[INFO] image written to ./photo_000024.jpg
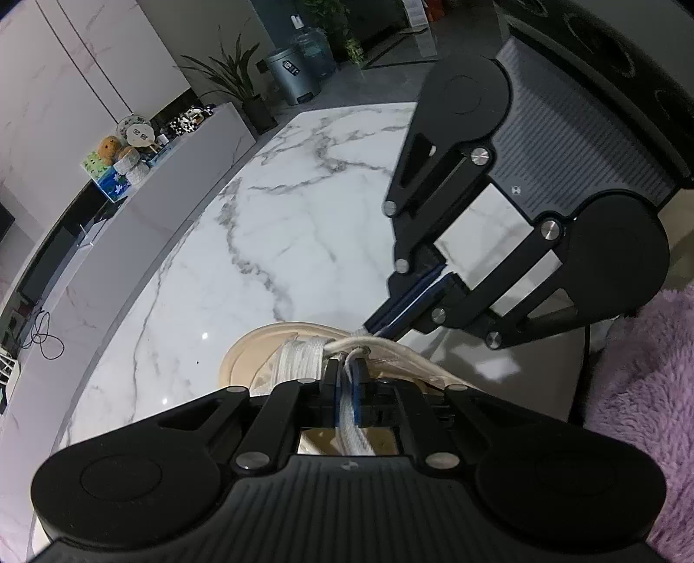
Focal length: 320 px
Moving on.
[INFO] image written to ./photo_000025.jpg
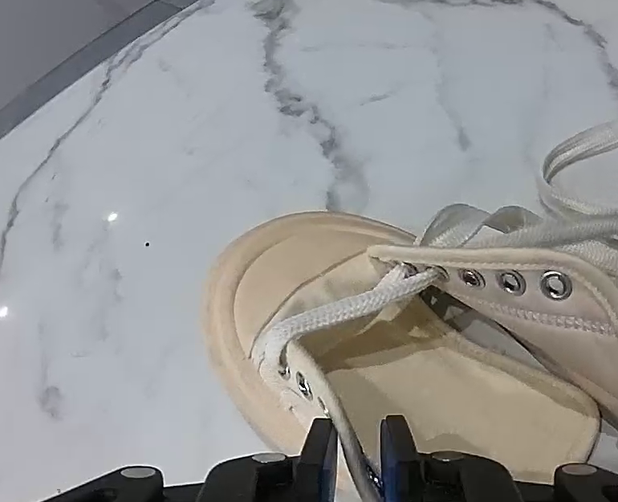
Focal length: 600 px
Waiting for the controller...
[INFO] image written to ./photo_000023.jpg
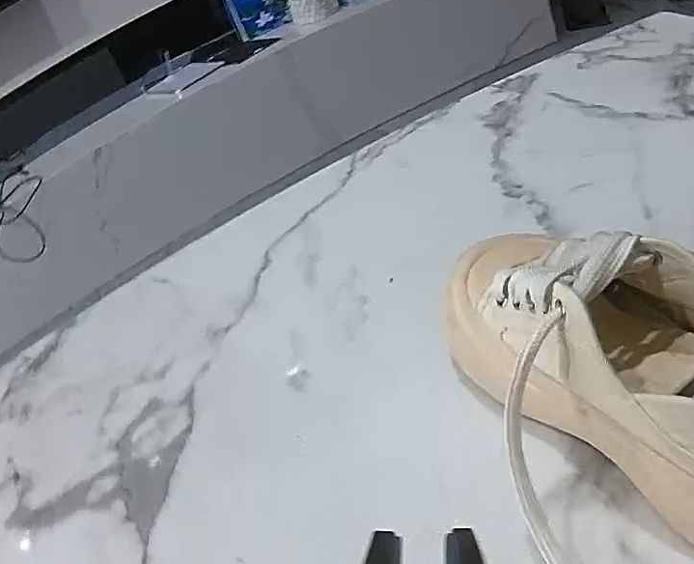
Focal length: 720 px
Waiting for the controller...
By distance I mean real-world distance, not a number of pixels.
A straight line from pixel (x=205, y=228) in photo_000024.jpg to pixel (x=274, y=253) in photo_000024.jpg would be 0.192 metres long.
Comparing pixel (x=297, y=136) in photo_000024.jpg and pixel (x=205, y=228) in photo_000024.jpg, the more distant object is pixel (x=297, y=136) in photo_000024.jpg.
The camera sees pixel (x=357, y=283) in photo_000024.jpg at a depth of 0.321 metres.
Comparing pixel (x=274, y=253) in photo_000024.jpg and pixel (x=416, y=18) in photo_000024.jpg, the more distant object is pixel (x=416, y=18) in photo_000024.jpg.
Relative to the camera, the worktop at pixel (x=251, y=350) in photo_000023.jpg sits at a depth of 0.529 metres.
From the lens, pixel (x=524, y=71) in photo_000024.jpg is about 0.084 metres away.
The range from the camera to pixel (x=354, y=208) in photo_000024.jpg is 0.388 metres.
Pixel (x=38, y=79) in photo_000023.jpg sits 1.719 metres from the camera.
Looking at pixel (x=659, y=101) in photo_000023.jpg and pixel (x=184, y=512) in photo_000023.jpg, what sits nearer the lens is pixel (x=184, y=512) in photo_000023.jpg.
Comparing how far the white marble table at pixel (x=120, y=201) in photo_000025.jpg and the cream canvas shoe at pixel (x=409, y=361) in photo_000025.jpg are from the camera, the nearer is the cream canvas shoe.
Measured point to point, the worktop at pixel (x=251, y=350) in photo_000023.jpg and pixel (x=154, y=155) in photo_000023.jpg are 1.222 metres apart.
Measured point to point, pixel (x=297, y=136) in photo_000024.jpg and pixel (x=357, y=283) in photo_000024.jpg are 0.405 metres apart.
